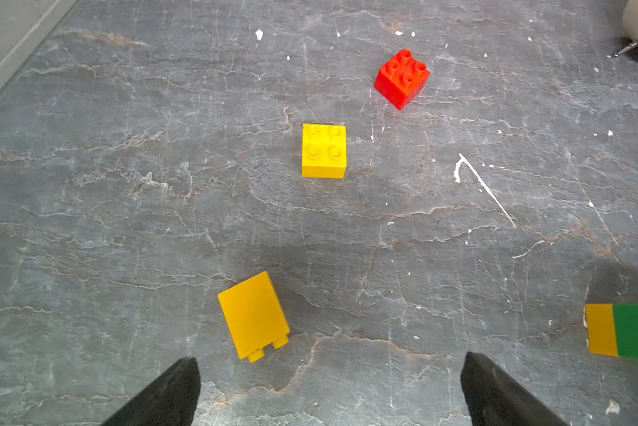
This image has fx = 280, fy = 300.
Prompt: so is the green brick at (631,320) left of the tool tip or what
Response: No.

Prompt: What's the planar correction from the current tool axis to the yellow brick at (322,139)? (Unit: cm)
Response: 0.6 cm left; 4.7 cm up.

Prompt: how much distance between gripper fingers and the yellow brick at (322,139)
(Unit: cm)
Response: 14.8 cm.

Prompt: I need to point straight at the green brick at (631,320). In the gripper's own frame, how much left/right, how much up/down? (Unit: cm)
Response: 19.1 cm right; 4.4 cm down.

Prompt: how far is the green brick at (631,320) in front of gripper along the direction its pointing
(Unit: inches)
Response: 2.6 in.

